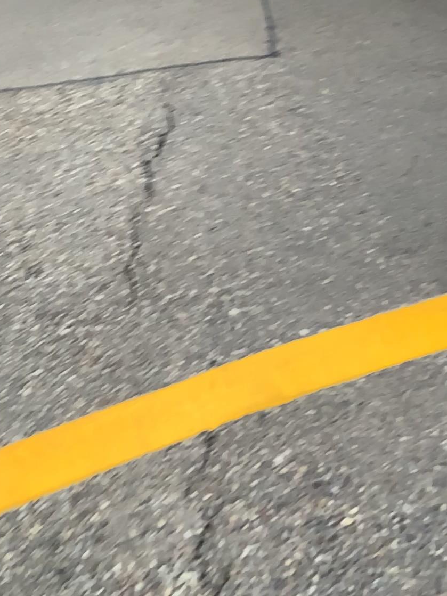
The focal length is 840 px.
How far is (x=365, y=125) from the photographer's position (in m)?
2.60

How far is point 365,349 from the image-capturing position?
185 centimetres

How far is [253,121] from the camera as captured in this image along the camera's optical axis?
8.77 feet

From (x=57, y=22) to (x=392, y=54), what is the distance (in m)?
1.54

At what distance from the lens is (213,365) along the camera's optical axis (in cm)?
186

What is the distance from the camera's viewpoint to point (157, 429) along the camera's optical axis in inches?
68.3

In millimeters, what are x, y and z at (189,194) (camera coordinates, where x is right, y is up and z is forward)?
(-97, 295, 2379)

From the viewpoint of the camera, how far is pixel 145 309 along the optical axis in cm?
203

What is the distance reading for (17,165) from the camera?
8.60ft

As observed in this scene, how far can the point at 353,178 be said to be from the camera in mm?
2370

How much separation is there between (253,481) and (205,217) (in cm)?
88

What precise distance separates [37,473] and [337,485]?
58cm

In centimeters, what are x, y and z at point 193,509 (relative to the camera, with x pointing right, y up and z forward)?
(-6, -38, 158)

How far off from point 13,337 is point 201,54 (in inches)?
62.6

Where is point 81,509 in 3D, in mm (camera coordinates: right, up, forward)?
(-263, -389, 1605)

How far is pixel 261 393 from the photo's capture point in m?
1.78

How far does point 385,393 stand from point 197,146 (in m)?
1.14
